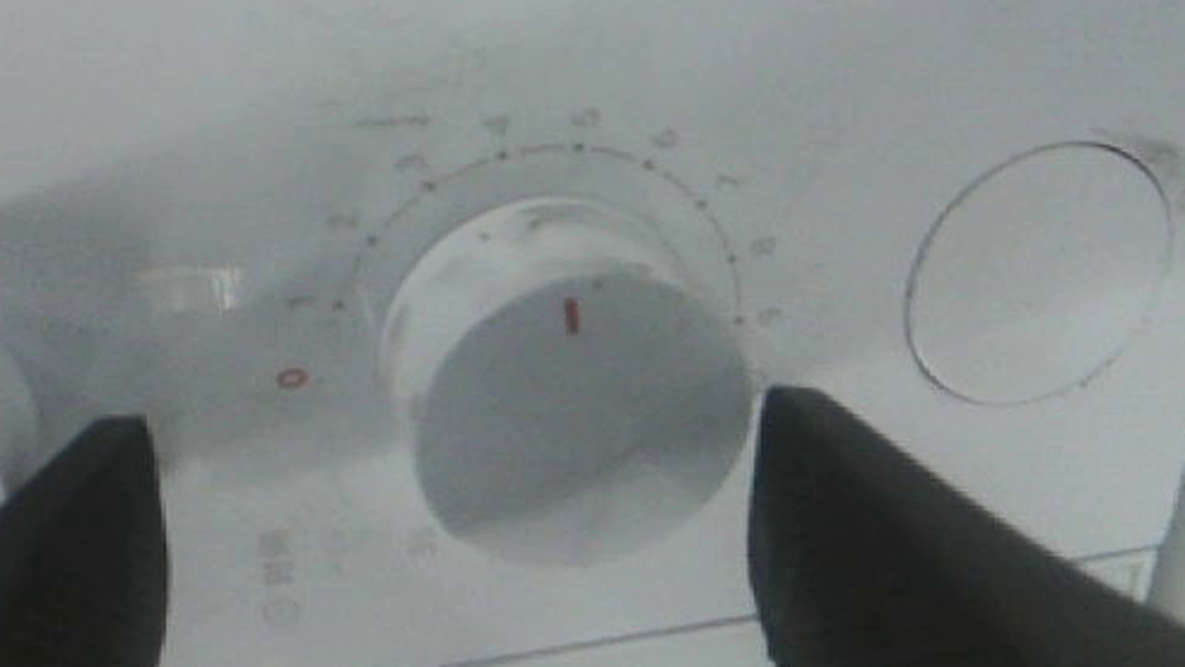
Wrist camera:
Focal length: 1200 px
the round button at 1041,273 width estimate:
3.5 cm
